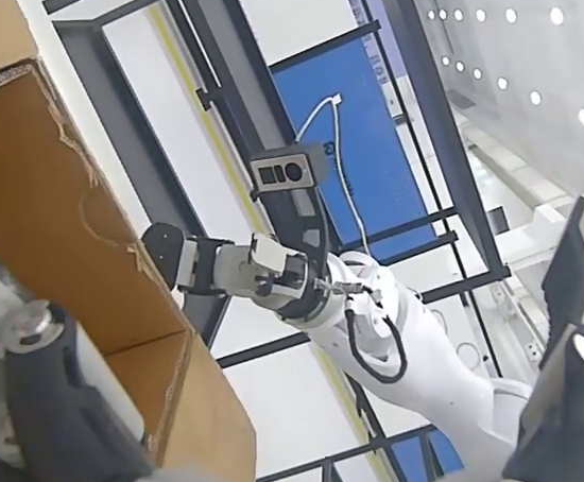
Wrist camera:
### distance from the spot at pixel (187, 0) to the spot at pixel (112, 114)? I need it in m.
0.45 meters

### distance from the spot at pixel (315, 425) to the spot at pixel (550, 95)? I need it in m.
4.70 meters

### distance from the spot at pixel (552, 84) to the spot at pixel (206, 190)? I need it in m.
4.58 meters

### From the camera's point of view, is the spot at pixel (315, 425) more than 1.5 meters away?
yes

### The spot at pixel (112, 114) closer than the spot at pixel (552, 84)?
yes

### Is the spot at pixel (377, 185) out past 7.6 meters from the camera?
no

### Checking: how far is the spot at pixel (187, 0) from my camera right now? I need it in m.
0.82 meters

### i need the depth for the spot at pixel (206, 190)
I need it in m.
2.88 meters

